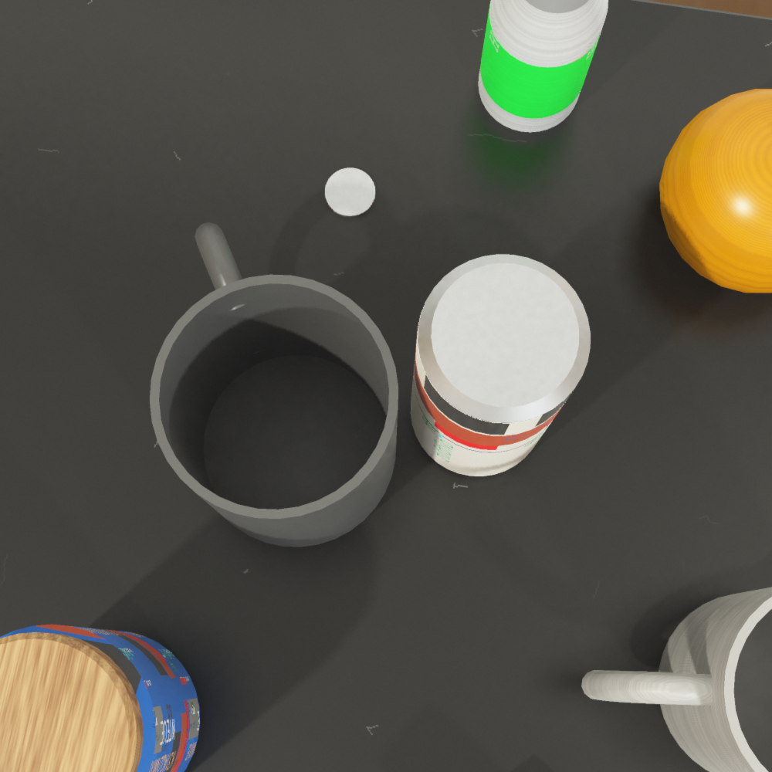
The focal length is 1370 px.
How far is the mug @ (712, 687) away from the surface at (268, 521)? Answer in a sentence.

The mug @ (712, 687) and the surface at (268, 521) sit about 0.151 m from each other.

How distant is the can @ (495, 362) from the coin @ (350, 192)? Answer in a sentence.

Measured in 3D, the distance from the coin @ (350, 192) to the can @ (495, 362) is 0.172 m.

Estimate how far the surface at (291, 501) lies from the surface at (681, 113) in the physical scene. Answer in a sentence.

Measured point to point, the surface at (681, 113) and the surface at (291, 501) are 0.228 m apart.

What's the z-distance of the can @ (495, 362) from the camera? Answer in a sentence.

The depth of the can @ (495, 362) is 0.415 m.

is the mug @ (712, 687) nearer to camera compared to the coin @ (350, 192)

yes

